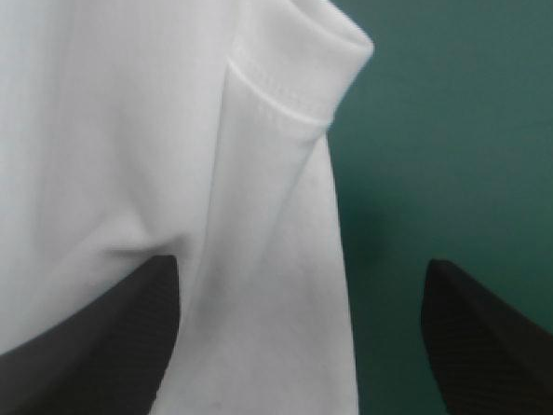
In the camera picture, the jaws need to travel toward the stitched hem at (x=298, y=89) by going up.
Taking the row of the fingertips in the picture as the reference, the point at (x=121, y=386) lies below it.
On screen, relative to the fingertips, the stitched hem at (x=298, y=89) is higher.
